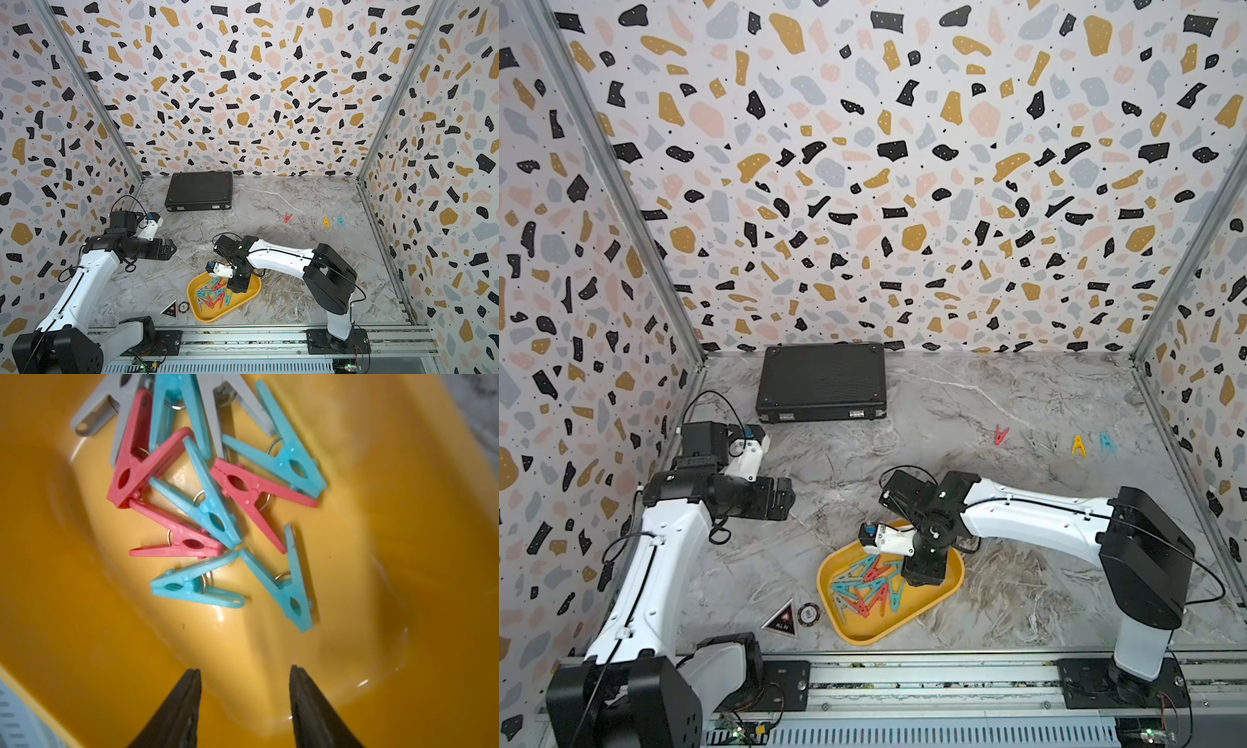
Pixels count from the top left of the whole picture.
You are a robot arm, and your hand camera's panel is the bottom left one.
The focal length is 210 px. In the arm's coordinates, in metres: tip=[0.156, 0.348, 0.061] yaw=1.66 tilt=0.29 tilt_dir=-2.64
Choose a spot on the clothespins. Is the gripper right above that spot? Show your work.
Clothespins: at (210, 503)
Where the gripper would land: (255, 630)
Gap right in the picture ≈ -0.023 m
Gap up in the picture ≈ 0.073 m
Picture right, in the arm's axes = (cos(yaw), sin(yaw)) = (cos(1.66), sin(1.66)) = (-0.089, 0.996)
Picture up, in the arm's axes = (-sin(yaw), cos(yaw)) = (-0.996, -0.089)
Move = gap right · picture right + gap up · picture up = -0.023 · (-0.089, 0.996) + 0.073 · (-0.996, -0.089) = (-0.071, -0.029) m
New position = tip + move = (0.156, 0.348) + (-0.071, -0.029) = (0.085, 0.319) m
Distance to move = √((-0.071)² + (-0.029)²) = 0.077 m
Lined up (within 0.02 m)? 0.077 ≥ 0.02, so no
